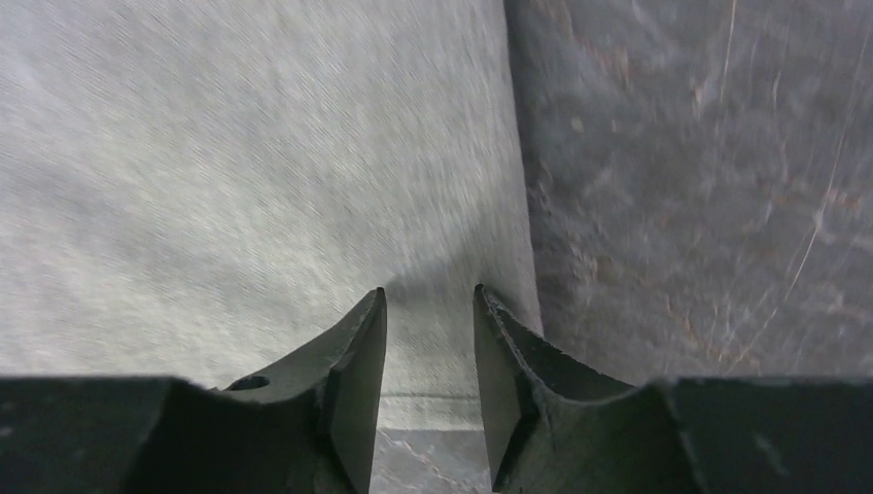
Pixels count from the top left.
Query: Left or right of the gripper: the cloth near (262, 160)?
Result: left
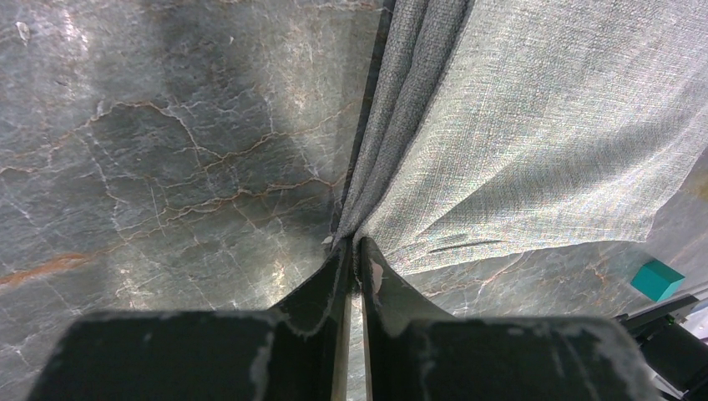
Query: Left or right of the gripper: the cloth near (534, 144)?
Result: right
